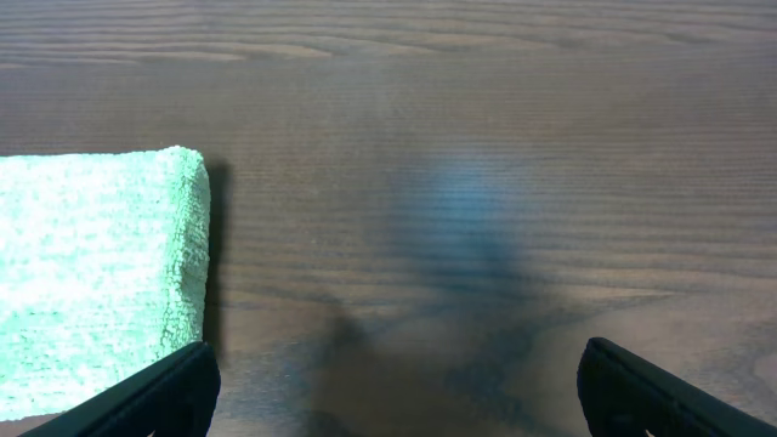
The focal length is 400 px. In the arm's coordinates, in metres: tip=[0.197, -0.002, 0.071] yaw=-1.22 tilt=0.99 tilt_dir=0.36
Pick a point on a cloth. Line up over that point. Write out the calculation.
Cloth: pixel (106, 213)
Going straight down, the gripper lands at: (390, 398)
Gap right in the image ≈ -0.123 m
Gap up in the image ≈ 0.068 m
Image right, in the arm's axes = (cos(yaw), sin(yaw)) = (cos(-1.22), sin(-1.22)) = (0.344, -0.939)
Image up, in the arm's axes = (-sin(yaw), cos(yaw)) = (0.939, 0.344)
Move = gap right × image right + gap up × image up = -0.123 × (0.344, -0.939) + 0.068 × (0.939, 0.344) = (0.022, 0.139) m
Goal = tip + move = (0.197, -0.002) + (0.022, 0.139) = (0.219, 0.137) m
Distance to move = √(0.022² + 0.139²) = 0.141 m
Already lined up (within 0.02 m)? 0.141 ≥ 0.02, so no
